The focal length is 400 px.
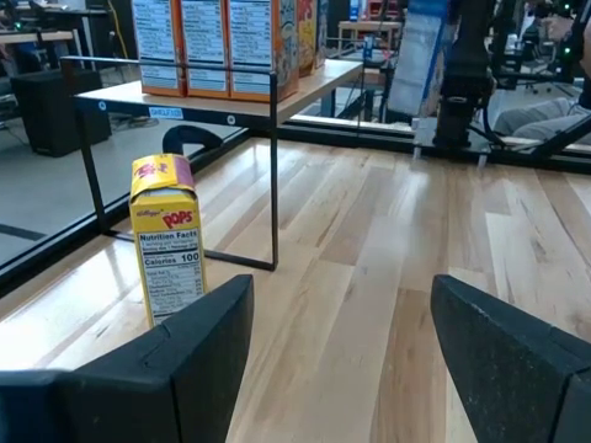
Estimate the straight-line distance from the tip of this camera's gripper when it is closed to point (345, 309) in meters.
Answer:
0.24

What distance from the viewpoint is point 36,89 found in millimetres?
2960

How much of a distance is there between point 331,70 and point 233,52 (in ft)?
0.81

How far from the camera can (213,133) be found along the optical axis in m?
0.68

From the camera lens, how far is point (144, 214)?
0.796 ft

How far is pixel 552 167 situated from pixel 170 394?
737 mm

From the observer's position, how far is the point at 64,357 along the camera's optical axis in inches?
11.46

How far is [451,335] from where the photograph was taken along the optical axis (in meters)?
0.09

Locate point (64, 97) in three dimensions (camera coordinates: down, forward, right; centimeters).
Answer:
(-95.0, 312.1, -176.8)

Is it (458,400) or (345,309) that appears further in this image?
(345,309)

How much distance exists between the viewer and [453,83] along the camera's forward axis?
2.048ft

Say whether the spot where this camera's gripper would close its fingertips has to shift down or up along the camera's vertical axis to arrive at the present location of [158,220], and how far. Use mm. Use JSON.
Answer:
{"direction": "up", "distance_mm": 20}

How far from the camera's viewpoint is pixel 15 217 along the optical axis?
2.31 metres

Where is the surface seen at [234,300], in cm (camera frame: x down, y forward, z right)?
(1.7, 8.7, -1.3)

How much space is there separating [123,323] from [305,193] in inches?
11.61

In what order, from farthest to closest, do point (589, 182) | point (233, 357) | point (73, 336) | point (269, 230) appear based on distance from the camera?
point (589, 182) → point (269, 230) → point (73, 336) → point (233, 357)

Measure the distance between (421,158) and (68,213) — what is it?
7.481 feet

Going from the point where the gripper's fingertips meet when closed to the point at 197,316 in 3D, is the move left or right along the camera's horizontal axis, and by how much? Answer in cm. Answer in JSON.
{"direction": "left", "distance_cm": 3.4}

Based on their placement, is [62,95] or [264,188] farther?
[62,95]

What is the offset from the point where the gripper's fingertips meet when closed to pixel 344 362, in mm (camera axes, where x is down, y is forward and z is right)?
(82, 178, 21)

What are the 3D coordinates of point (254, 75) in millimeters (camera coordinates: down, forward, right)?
(-126, 347, -35)

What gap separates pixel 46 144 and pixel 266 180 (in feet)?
10.70

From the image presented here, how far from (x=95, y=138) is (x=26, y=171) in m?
0.70

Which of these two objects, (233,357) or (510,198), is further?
(510,198)

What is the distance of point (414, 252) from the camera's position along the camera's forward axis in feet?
1.36

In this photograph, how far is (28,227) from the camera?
2.21 metres

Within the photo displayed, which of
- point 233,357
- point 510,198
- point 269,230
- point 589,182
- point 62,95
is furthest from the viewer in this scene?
point 62,95
